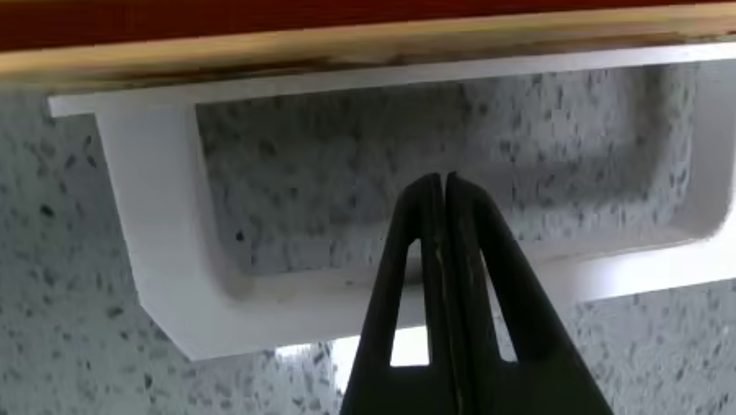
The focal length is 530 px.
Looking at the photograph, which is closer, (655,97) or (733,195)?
(733,195)

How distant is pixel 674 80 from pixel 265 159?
0.120 meters

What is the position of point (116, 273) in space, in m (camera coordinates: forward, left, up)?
(0.143, 0.066, -0.018)

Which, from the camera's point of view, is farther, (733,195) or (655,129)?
(655,129)

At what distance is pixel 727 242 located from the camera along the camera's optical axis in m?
0.116

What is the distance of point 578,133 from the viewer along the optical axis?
0.150 metres

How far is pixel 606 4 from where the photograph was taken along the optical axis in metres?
0.064

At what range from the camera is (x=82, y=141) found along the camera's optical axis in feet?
0.445

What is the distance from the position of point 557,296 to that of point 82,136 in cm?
12.1

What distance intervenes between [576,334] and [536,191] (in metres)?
0.049

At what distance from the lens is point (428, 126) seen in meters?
0.145

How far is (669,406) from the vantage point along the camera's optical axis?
0.174 m

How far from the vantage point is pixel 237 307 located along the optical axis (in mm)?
106

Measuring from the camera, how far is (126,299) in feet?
0.475

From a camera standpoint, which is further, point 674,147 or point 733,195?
point 674,147

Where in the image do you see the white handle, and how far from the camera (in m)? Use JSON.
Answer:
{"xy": [165, 237], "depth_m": 0.101}

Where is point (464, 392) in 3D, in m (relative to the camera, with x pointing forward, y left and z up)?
(0.071, -0.013, -0.026)

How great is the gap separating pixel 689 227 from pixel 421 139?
0.231 feet
